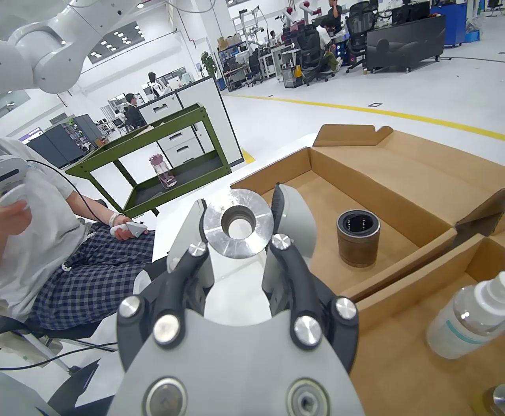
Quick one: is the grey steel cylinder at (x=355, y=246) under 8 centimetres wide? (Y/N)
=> Y.
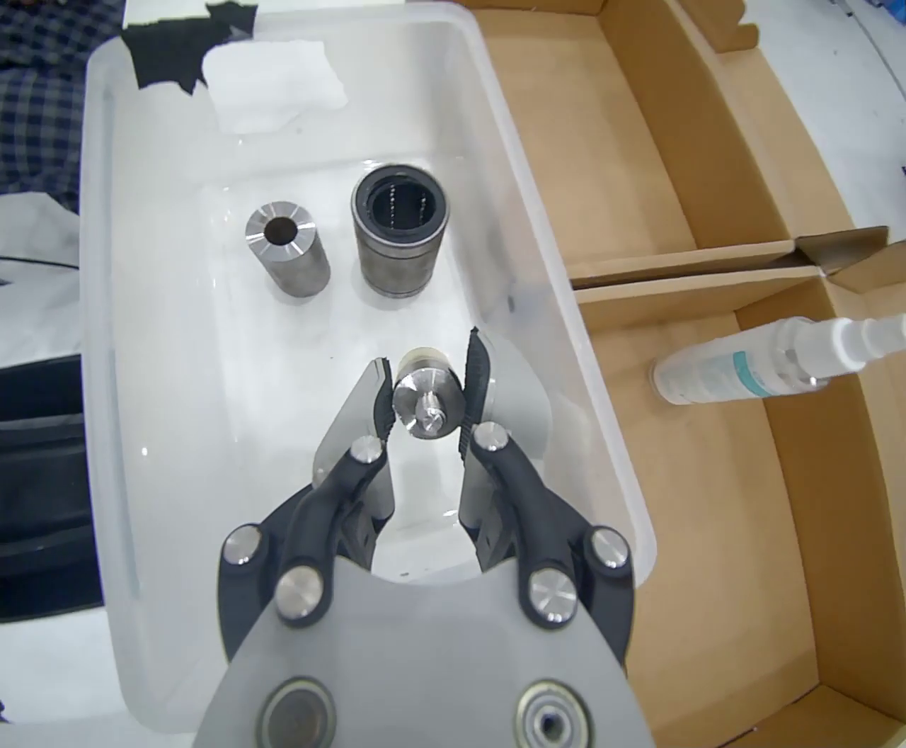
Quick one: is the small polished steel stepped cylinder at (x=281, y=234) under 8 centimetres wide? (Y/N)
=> Y.
